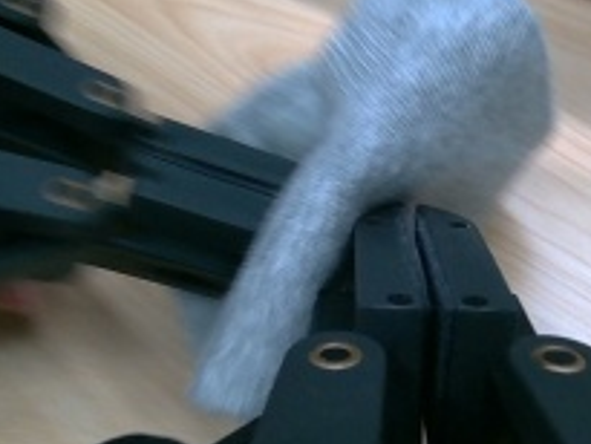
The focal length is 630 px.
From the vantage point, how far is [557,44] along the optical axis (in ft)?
0.544

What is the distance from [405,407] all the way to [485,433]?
0.010 metres

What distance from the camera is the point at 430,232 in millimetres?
85

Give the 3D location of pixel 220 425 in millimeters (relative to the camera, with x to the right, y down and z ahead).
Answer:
(-13, 37, 115)

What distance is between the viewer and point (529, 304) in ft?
0.409

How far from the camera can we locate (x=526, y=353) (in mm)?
65

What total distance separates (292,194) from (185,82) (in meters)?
0.111

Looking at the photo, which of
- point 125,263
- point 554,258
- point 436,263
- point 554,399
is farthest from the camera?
point 554,258

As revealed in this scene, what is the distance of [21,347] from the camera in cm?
14.5

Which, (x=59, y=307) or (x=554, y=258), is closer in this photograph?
(x=554, y=258)

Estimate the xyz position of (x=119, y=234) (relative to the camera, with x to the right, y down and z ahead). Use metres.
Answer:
(-0.025, 0.002, 0.093)

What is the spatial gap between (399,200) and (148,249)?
38 millimetres

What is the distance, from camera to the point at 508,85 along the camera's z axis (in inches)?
3.49

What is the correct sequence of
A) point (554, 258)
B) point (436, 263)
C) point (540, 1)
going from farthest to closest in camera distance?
1. point (540, 1)
2. point (554, 258)
3. point (436, 263)

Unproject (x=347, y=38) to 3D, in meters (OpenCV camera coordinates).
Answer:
(0.008, -0.027, 0.093)

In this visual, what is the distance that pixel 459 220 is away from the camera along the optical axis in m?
0.088

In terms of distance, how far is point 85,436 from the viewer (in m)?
0.129

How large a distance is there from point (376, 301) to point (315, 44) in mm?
131

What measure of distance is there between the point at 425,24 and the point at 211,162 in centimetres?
3.9

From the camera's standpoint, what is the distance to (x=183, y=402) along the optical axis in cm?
12.8

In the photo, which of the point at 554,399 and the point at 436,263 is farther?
the point at 436,263

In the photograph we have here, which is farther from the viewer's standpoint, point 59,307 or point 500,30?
point 59,307

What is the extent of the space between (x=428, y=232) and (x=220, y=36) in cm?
13.4
